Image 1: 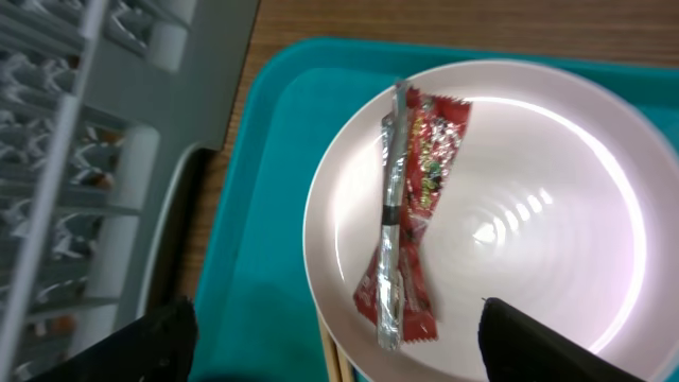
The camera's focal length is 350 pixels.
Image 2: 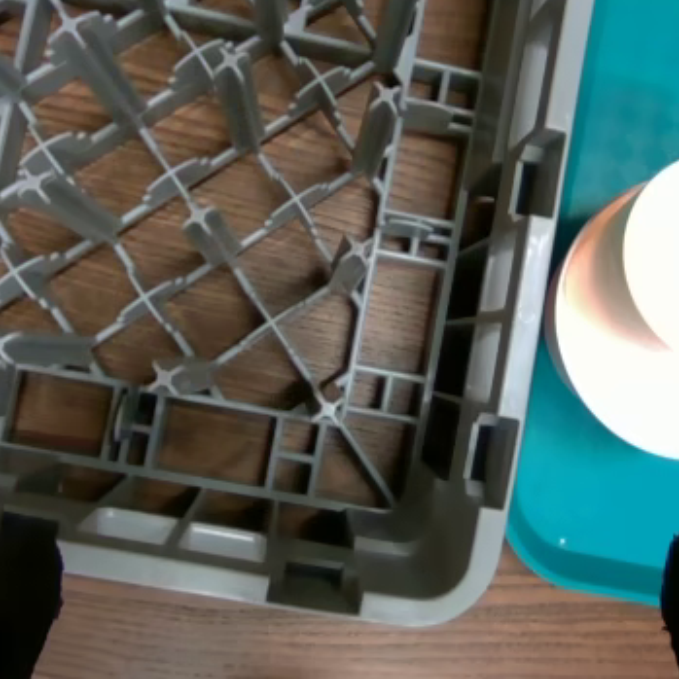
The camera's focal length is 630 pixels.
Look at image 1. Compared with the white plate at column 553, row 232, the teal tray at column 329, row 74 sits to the left in the photo.
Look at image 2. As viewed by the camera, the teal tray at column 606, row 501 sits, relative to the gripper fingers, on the right.
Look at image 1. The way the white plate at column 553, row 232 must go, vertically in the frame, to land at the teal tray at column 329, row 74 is up.
